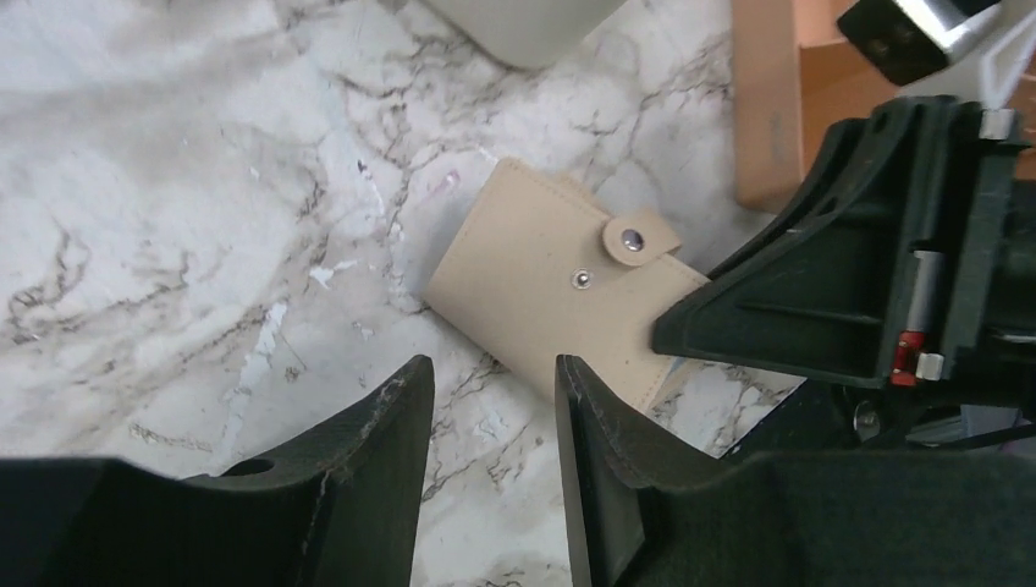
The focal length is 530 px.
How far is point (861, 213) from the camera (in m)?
0.18
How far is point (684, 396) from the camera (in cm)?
28.6
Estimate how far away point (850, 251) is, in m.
0.19
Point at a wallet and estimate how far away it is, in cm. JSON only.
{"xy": [558, 278], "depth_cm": 21.0}
